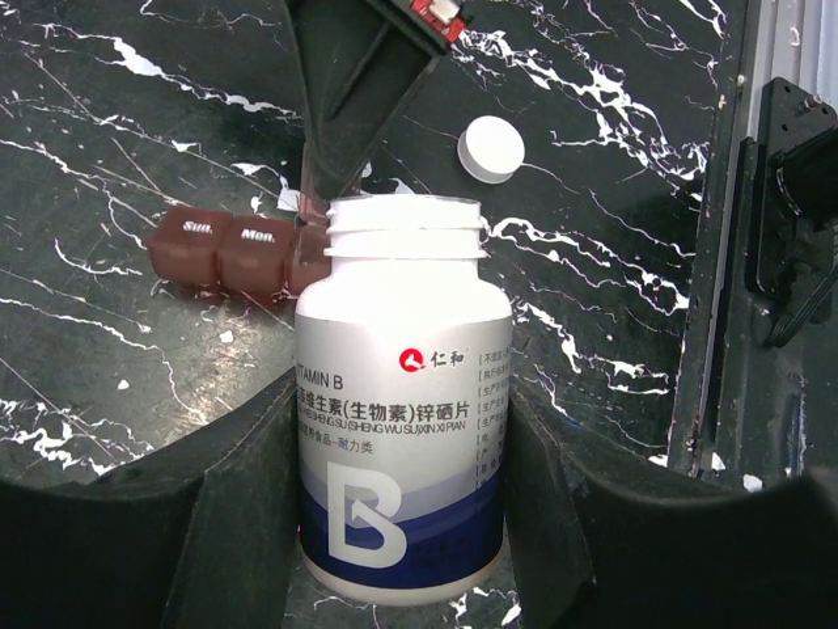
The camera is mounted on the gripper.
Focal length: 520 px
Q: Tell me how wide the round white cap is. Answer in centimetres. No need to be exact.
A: ~4cm
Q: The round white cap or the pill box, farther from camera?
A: The round white cap
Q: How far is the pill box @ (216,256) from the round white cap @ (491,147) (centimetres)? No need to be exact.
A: ~17cm
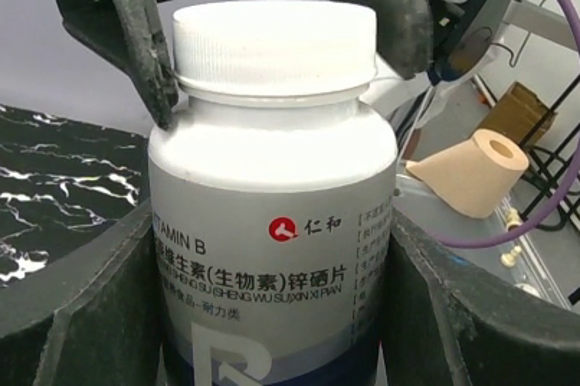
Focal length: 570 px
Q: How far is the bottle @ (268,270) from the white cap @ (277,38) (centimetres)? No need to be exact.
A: ~4cm
